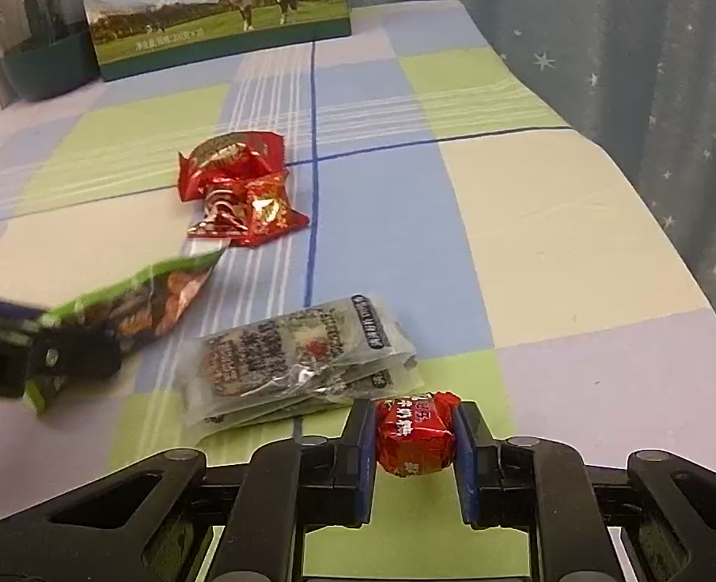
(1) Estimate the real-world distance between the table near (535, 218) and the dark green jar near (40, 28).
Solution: 544 mm.
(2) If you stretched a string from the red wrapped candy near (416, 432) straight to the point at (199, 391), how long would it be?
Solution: 98 mm.
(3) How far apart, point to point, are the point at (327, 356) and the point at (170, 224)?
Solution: 165 mm.
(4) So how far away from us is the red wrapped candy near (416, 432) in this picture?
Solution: 132 mm.
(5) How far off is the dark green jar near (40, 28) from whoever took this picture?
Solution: 519 mm.
